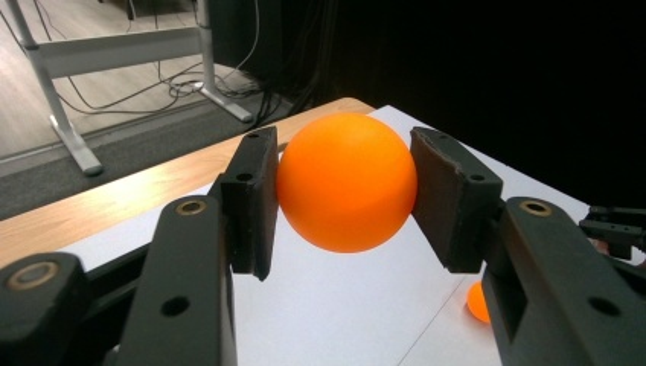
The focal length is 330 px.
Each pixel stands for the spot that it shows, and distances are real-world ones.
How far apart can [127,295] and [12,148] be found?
197.1cm

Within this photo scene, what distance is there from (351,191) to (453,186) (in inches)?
1.10

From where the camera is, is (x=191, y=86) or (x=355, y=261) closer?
(x=355, y=261)

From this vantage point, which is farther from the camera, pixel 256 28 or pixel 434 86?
pixel 256 28

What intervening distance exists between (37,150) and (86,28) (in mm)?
1861

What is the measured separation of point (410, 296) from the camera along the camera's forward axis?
13.39 inches

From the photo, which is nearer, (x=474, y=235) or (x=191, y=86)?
(x=474, y=235)

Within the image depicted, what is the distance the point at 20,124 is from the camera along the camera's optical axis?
5.362 feet

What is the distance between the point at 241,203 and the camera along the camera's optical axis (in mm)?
82

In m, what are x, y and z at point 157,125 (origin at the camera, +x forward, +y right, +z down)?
(1.782, -0.893, -0.311)

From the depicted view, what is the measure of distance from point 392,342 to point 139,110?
6.627 ft

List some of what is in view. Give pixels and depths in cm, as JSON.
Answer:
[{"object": "orange ball", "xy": [348, 182], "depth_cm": 9.7}]

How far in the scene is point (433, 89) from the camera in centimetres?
136.0

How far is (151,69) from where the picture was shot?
233.5cm

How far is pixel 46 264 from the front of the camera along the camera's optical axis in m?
0.06

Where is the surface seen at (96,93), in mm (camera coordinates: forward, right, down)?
(1962, -1352, -535)

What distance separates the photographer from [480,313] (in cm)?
31.2

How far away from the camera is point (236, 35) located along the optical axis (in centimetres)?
197.2
